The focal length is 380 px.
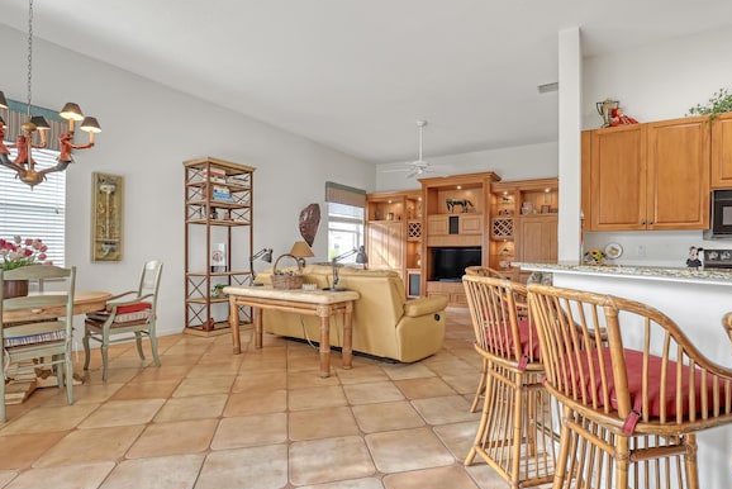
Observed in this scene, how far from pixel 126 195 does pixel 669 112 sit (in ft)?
17.3

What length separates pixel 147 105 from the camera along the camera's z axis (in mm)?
4399

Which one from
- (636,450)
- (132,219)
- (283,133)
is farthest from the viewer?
(283,133)

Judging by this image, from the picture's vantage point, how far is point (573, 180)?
311 cm

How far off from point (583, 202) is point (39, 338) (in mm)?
4191

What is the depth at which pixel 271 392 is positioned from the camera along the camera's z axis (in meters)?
2.83

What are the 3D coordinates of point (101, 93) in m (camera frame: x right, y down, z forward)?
(-2.71, -1.55, 4.02)

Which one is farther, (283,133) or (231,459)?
(283,133)

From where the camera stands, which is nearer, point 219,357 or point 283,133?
point 219,357

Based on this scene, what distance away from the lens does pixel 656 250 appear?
3.29m

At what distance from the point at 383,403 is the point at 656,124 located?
9.91 ft

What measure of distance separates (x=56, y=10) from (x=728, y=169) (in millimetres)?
5356

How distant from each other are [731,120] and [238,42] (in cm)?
406

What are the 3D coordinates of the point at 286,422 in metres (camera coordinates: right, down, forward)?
(-0.48, 1.09, 2.33)

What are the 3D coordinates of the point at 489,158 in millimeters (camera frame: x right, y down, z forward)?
(2318, -1597, 7142)

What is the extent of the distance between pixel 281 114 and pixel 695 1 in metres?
4.47

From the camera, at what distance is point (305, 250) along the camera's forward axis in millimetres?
5824

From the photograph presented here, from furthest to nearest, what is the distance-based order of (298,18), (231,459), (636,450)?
(298,18) > (231,459) > (636,450)

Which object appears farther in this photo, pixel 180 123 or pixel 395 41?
pixel 180 123

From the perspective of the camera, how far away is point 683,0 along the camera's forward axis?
109 inches

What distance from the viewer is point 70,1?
303 centimetres

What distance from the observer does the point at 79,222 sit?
3865 millimetres

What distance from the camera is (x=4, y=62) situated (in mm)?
3419
